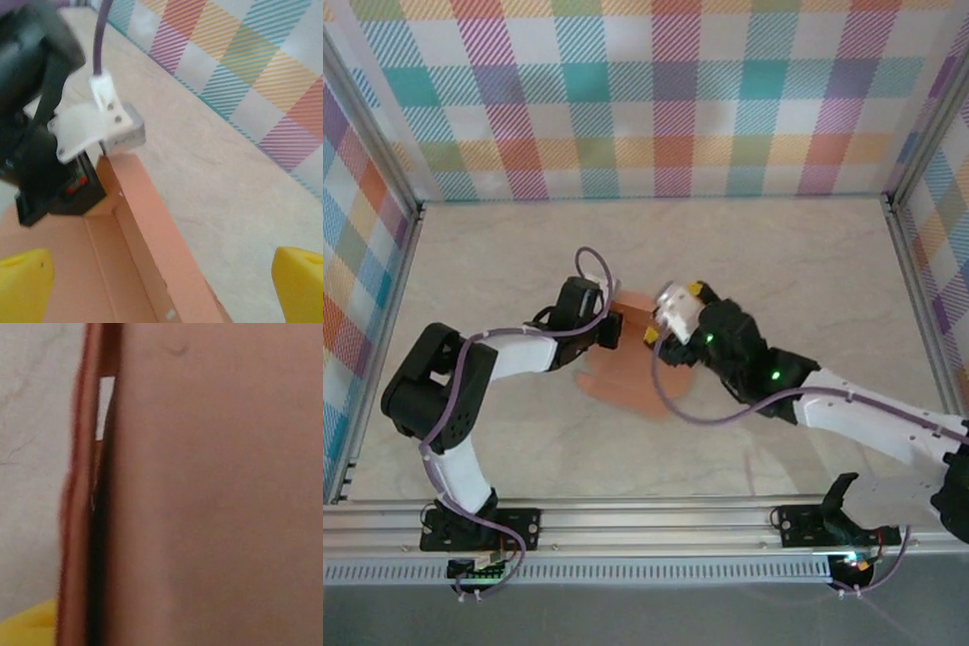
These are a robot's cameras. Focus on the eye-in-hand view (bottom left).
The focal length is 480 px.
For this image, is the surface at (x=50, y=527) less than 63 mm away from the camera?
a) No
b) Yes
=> a)
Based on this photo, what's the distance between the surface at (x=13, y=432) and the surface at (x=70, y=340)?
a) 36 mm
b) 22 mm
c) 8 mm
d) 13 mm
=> a)
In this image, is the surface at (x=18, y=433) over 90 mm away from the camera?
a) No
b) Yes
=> b)
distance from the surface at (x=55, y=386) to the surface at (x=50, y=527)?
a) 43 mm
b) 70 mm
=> a)
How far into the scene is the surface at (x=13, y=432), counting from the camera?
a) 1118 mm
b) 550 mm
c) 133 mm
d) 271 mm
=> c)
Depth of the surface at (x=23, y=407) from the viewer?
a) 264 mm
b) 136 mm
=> b)
